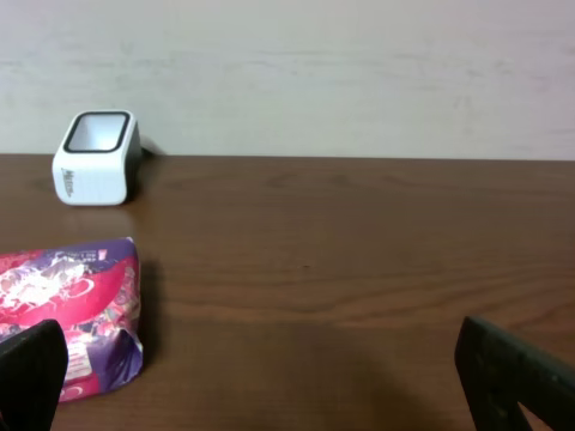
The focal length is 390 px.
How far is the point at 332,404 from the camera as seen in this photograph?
0.26 m

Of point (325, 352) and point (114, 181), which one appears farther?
point (114, 181)

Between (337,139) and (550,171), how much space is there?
1.024ft

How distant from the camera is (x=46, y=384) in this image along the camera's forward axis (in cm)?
7.9

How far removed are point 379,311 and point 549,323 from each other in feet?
0.45

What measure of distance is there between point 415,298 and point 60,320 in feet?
0.93

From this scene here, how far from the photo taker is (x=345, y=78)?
562 mm

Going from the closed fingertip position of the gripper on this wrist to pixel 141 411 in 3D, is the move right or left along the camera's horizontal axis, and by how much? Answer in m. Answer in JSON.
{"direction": "left", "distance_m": 0.090}

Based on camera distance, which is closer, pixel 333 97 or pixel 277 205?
pixel 277 205

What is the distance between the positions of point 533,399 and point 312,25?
0.53m

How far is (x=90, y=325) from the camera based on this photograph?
0.24 m

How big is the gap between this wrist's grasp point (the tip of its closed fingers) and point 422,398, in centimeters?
22.1

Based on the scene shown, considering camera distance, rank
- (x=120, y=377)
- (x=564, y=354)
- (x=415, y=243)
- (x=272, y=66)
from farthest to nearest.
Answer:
1. (x=272, y=66)
2. (x=415, y=243)
3. (x=564, y=354)
4. (x=120, y=377)

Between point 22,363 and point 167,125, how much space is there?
0.56 m

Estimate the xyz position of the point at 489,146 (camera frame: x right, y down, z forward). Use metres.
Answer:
(0.311, -0.107, 0.627)

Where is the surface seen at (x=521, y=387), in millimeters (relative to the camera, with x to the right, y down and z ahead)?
(44, 32, 77)

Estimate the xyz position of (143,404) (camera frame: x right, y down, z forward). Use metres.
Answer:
(-0.099, 0.129, 0.258)

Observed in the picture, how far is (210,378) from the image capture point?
27.7 cm

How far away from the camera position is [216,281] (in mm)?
367

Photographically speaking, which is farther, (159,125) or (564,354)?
(159,125)

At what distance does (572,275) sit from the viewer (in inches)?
15.33

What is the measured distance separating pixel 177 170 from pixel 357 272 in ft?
1.07

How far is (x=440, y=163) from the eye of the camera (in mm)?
614

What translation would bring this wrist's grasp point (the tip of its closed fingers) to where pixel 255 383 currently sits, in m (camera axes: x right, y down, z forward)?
(-0.015, 0.085, 0.181)

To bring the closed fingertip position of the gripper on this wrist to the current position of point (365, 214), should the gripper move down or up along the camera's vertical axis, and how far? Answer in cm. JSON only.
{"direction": "up", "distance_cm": 3.5}

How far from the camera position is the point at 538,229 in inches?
18.08

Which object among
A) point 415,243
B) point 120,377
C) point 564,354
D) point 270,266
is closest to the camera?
point 120,377
